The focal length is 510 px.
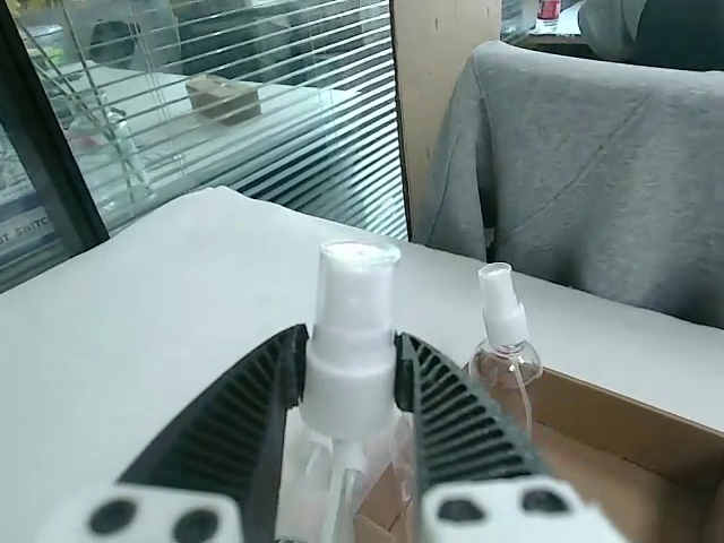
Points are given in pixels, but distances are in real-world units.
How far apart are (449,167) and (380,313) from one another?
46.4 cm

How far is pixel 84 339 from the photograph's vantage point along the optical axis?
1.756ft

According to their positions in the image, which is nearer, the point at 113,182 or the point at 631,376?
the point at 631,376

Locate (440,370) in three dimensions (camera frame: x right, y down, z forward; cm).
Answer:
(1.5, 2.2, 11.5)

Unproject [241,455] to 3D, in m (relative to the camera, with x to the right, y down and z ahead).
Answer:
(-0.022, 0.031, 0.086)

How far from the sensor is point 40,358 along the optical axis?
1.697 ft

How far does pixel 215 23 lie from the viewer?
838mm

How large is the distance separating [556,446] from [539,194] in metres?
0.259

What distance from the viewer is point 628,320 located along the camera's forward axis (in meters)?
0.471

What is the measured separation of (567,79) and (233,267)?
41.8 centimetres

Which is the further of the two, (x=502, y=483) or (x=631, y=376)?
(x=631, y=376)

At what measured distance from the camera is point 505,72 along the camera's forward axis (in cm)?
48.2

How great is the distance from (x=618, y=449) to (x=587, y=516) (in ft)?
1.038

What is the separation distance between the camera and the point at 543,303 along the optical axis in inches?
19.58

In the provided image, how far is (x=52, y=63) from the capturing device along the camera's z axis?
664mm

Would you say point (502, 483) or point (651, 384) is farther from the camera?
point (651, 384)

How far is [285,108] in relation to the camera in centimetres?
100.2

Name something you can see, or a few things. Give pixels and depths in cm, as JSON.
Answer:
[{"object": "grey garment", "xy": [588, 158], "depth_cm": 47.4}]
